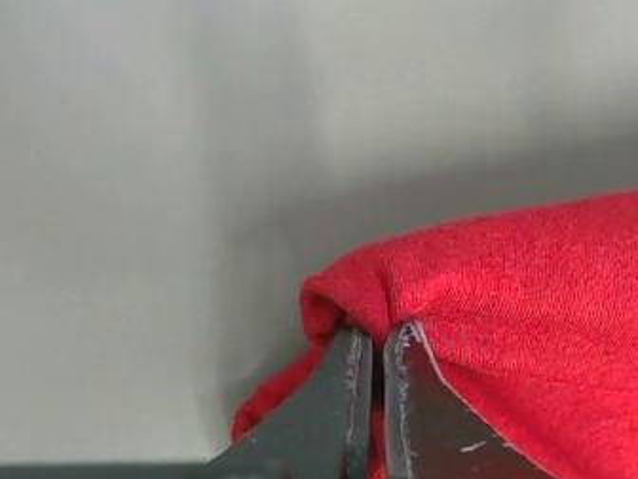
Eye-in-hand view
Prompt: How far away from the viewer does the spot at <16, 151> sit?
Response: 0.144 m

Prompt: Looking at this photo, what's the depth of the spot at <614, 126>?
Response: 0.184 m

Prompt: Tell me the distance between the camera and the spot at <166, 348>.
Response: 0.158 m

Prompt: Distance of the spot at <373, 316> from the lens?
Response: 0.135 m

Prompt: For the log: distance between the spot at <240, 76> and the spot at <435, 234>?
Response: 0.053 m

